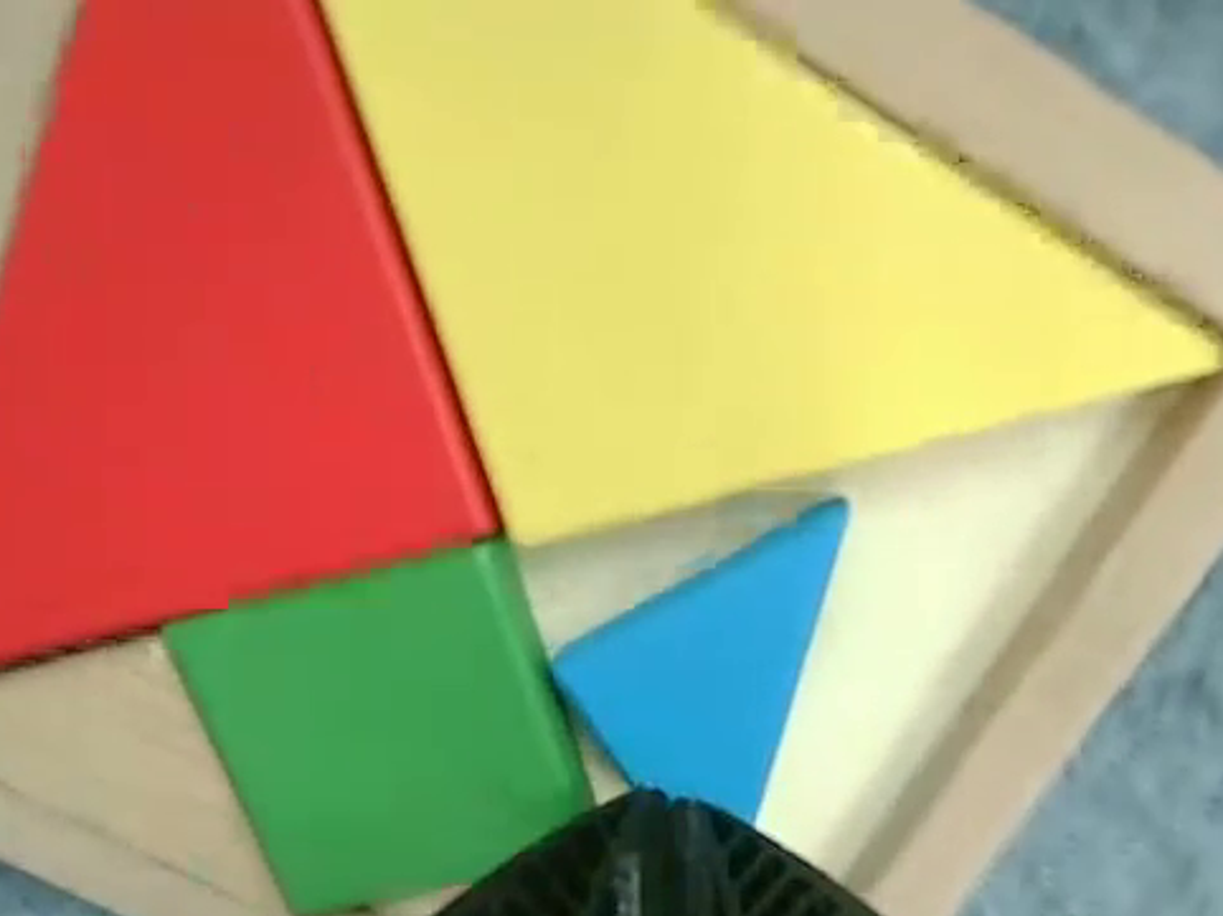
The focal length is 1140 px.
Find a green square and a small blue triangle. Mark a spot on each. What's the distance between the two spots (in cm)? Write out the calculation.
Green square: at (374, 726), depth ≈ 11.9 cm
Small blue triangle: at (709, 666), depth ≈ 11.8 cm
Gap in the image plane ≈ 3.5 cm
Depth gap = 11.9 - 11.8 = 0.1 cm
Straight-line distance = √(gap in the image plane² + depth gap²) = √(3.5² + 0.1²) = 3.5 cm
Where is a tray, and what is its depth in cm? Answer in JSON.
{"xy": [1173, 546], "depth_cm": 11.3}
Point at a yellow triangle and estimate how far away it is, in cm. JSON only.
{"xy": [716, 232], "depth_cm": 10.2}
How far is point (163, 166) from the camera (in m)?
0.101
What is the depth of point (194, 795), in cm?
12.6
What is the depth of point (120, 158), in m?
0.101
